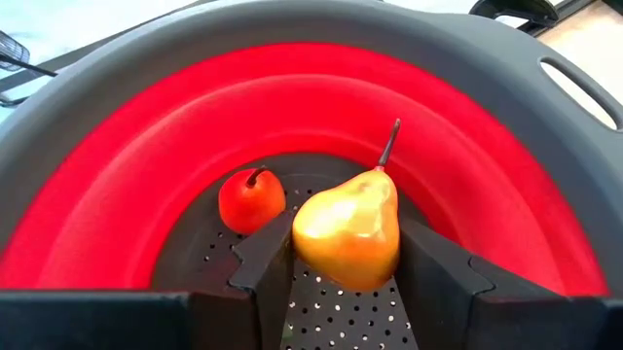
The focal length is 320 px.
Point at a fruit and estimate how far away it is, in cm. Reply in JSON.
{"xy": [345, 227], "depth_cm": 8.4}
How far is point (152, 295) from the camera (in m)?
0.035
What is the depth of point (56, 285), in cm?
9.9
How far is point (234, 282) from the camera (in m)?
0.060
